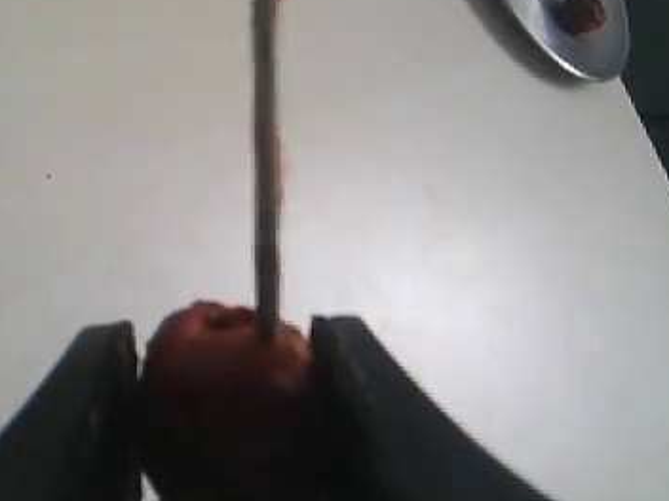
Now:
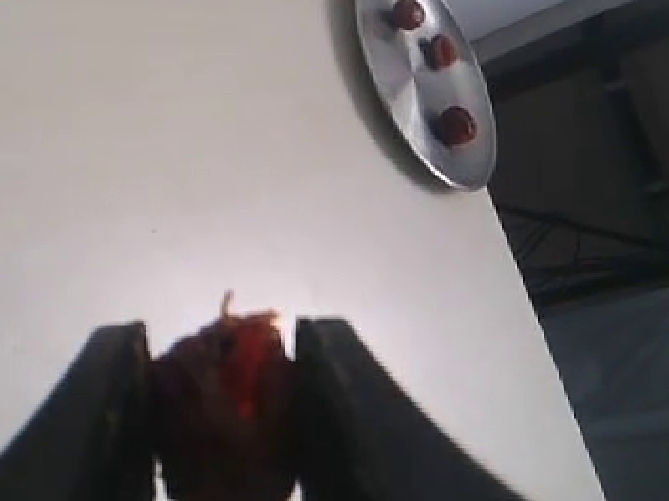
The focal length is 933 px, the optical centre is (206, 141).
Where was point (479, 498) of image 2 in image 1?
on the gripper
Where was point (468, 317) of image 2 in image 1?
[609, 220]
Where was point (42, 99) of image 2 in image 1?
[114, 4]
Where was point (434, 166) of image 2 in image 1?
[560, 57]
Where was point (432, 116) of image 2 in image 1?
[554, 4]
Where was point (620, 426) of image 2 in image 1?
out of view
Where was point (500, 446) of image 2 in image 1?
[655, 357]
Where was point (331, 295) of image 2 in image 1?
[452, 202]
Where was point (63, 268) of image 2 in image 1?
[150, 184]
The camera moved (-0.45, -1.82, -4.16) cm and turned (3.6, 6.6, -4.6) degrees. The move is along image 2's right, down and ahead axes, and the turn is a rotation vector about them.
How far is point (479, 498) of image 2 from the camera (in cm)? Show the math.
Match in image 1: it moves with the camera, so can't triangulate
Depth by eye ≈ 7.5 cm
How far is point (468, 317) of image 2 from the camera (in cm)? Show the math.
Match in image 1: (609, 220)
Lens distortion: small
Corrected for the turn = (609, 220) rotated by (-3.6, -6.6, 4.6) degrees = (480, 302)
Parallax in y = 302 − 317 = -15 px
Pixels from centre = 302 − 141 = 161 px
Depth = (focal length × move down − pixels from centre × move ahead) ÷ parallax = (933 × (-1.82) − 161 × (-4.16)) ÷ (-15) = (-1698.06 − (-669.76)) ÷ (-15) = -1028.3 ÷ (-15) = 68.6 cm
